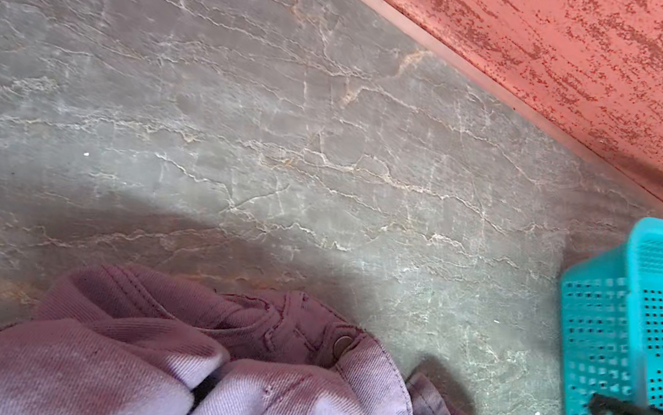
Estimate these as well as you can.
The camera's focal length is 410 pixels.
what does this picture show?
a purple garment and part of a turquoise basket on a grey veined surface, beside a reddish-pink one.
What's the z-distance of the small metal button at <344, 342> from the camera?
11.1 inches
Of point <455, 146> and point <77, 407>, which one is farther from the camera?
Point <455, 146>
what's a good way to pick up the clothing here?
pinch a raised fold and lift gently
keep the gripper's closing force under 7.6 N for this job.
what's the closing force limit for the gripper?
it has to stay under 7.6 N.
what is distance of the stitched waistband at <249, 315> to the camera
10.9 inches
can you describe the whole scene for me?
a crumpled purple denim-like garment lies along the bottom of a grey, marble-patterned surface. a turquoise plastic basket with small holes sits at the right edge, with something dark just in view by it at the bottom. the top right corner is a mottled reddish-pink surface.
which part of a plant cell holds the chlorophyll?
the chloroplasts
